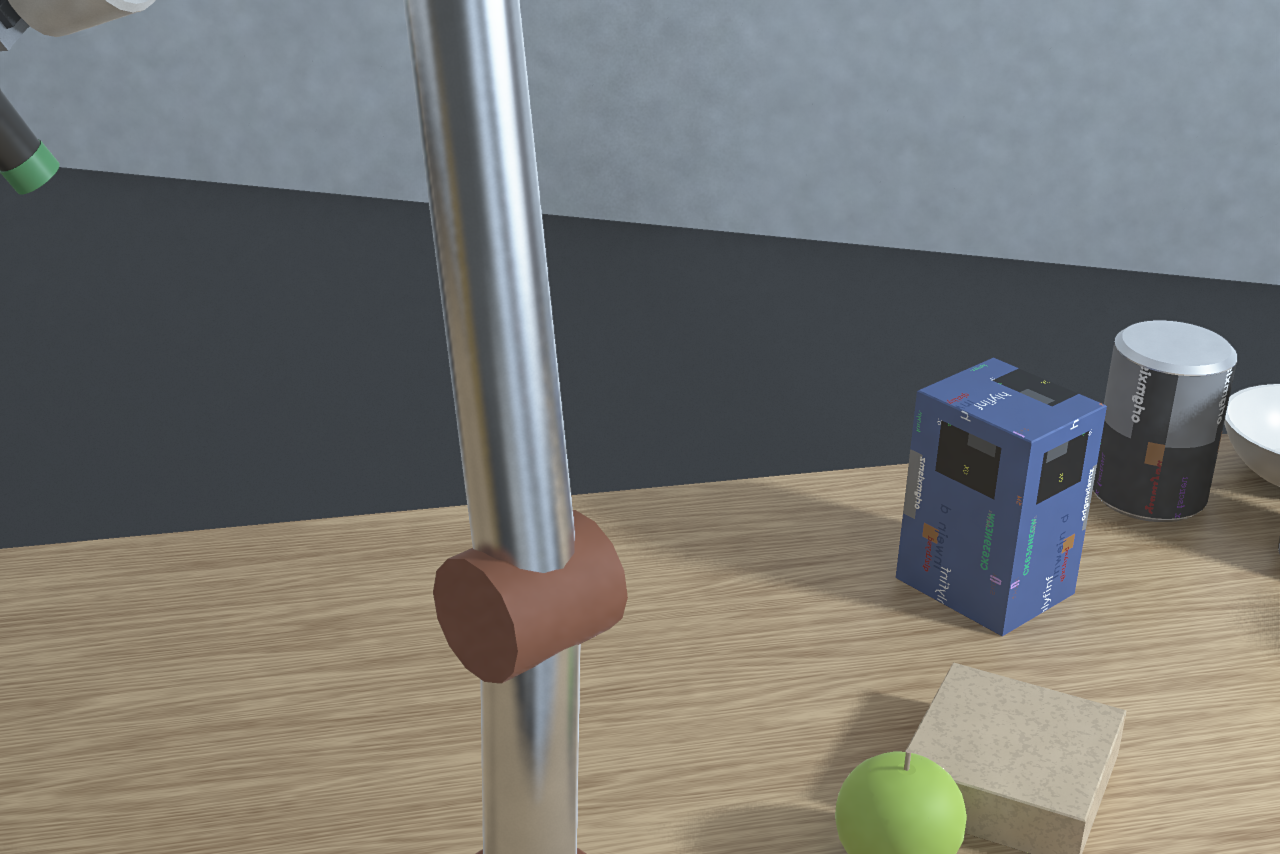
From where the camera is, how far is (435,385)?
3.13 m

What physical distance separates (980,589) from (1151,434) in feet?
0.57

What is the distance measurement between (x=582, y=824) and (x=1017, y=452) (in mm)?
308

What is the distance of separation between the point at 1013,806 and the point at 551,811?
0.24 metres

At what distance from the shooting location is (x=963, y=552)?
100.8cm

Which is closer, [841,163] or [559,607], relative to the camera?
[559,607]

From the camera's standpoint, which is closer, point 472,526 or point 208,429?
point 472,526

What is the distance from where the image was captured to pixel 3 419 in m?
2.97

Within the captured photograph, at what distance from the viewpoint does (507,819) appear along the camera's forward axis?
72.8 cm

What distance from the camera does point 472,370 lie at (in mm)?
646

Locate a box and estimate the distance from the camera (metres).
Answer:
(998,493), 0.975 metres

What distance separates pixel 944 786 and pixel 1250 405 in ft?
1.70

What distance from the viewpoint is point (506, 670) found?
0.67 metres

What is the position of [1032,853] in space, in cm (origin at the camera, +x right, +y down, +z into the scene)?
(18.6, 20.2, 84.4)

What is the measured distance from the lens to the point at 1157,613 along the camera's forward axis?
103.2cm

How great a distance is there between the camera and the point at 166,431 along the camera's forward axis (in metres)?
2.95

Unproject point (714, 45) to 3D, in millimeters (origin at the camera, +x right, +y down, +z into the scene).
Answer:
(153, -782, 3644)

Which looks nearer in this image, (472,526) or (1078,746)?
(472,526)
